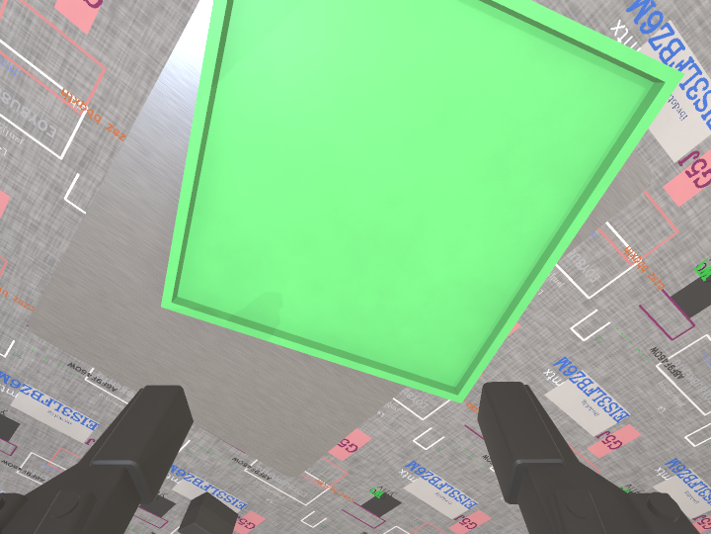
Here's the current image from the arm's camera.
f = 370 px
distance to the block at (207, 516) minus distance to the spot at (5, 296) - 8.8 centimeters
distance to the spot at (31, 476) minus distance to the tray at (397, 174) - 16.5 centimeters
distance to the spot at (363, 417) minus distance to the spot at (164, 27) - 13.4 centimeters
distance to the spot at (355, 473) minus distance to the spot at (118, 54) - 16.5 centimeters
